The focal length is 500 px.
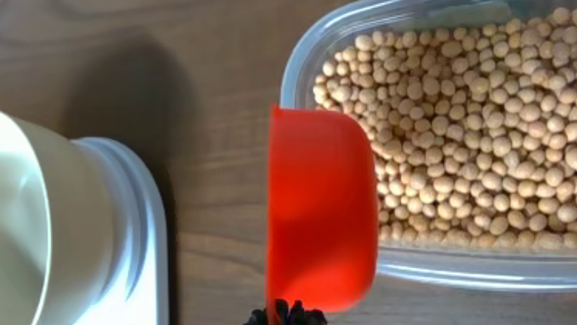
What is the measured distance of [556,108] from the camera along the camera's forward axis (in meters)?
0.196

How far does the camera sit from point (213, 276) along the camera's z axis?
1.117ft

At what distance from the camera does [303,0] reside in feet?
1.049

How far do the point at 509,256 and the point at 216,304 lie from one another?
8.13 inches

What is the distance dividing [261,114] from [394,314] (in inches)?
5.83

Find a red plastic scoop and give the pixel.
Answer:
[318,213]

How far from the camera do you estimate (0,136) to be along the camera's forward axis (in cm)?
34.1

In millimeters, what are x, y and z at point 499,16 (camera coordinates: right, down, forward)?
(84, -59, 205)

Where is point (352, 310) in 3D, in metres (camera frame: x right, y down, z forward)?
(0.037, 0.085, 0.288)

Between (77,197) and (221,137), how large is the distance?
0.102m

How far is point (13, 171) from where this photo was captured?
0.378 m

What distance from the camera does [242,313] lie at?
12.87 inches

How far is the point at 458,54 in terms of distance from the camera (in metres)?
0.215

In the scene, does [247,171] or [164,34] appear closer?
[247,171]

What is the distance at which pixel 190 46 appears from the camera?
0.365 m

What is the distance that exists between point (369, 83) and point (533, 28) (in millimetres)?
68

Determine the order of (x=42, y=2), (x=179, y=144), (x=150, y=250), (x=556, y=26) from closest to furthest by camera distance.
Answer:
(x=556, y=26)
(x=150, y=250)
(x=179, y=144)
(x=42, y=2)

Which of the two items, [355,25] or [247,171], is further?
[247,171]
